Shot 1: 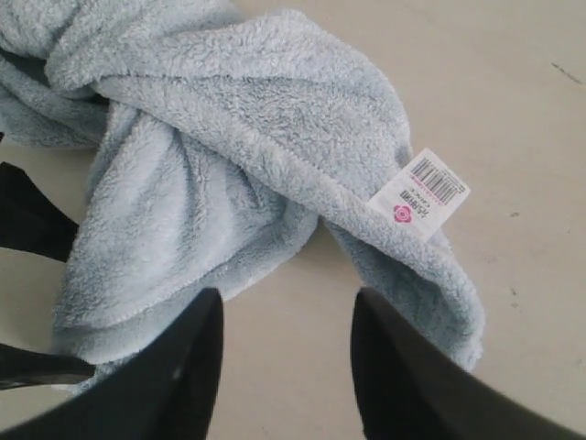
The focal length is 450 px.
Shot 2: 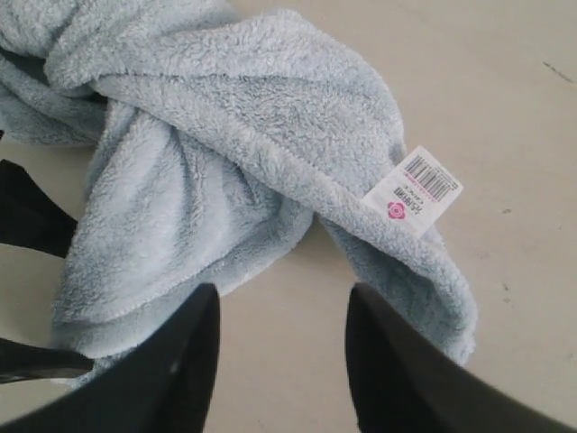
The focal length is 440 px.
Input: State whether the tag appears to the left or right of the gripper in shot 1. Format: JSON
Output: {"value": "right"}
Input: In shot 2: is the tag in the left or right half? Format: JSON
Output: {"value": "right"}
